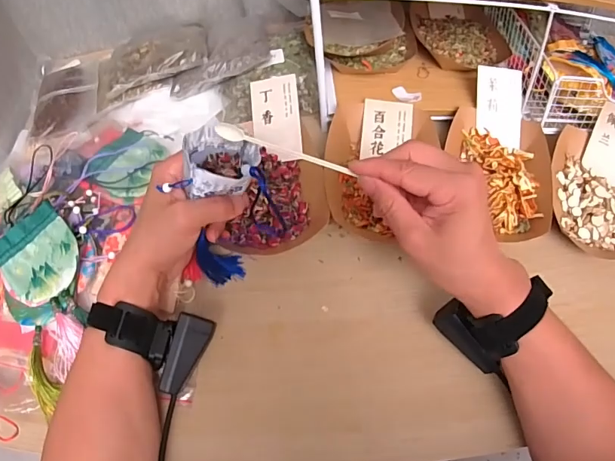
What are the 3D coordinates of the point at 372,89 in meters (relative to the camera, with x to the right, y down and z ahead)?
(0.078, -0.165, 0.522)

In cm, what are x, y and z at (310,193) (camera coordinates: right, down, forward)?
(0.3, -3.7, 46.9)

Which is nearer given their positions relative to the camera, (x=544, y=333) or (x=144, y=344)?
(x=544, y=333)

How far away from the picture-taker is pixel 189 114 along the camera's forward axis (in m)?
0.523

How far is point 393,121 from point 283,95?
0.411 ft

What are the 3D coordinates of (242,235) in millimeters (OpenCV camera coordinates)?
(-61, 5, 433)

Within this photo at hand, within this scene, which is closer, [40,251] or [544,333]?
[544,333]

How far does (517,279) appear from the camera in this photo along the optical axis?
1.054ft

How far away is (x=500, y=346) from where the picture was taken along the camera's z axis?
12.28 inches

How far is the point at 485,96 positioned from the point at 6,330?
1.893 feet

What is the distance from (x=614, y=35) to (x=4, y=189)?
864mm

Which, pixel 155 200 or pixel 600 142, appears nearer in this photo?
pixel 155 200

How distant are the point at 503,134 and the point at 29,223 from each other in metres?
0.519

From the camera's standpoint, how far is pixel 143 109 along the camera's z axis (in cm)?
53.7

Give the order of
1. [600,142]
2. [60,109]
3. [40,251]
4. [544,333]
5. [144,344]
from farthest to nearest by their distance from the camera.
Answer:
[60,109]
[600,142]
[40,251]
[144,344]
[544,333]

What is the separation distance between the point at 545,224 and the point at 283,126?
0.294 meters

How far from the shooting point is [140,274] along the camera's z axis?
336 millimetres

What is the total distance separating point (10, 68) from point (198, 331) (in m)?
0.488

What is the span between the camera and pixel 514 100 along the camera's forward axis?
0.484m

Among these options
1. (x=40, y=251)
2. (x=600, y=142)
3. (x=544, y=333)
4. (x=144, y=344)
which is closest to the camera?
(x=544, y=333)

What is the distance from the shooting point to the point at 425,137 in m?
0.489

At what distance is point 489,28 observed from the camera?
563 millimetres

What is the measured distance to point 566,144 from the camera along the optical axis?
0.485 m
